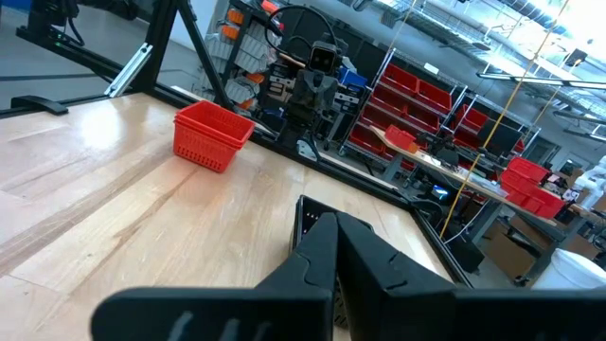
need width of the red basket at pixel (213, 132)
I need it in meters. Roughly 0.103 m.
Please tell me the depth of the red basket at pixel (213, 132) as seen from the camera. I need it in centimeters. Close to 47.1 cm.
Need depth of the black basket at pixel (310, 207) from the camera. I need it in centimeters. Its depth is about 41.6 cm.
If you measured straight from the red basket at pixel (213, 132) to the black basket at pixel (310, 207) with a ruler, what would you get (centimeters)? My estimate is 19.2 cm.
